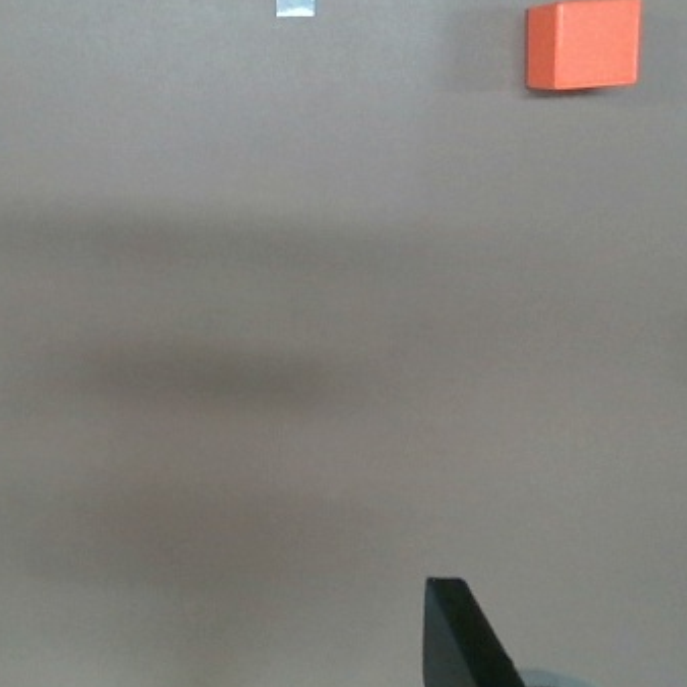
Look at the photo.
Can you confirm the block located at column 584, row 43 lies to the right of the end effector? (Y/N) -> Y
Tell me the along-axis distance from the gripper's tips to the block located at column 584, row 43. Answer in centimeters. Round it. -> Approx. 30 cm.
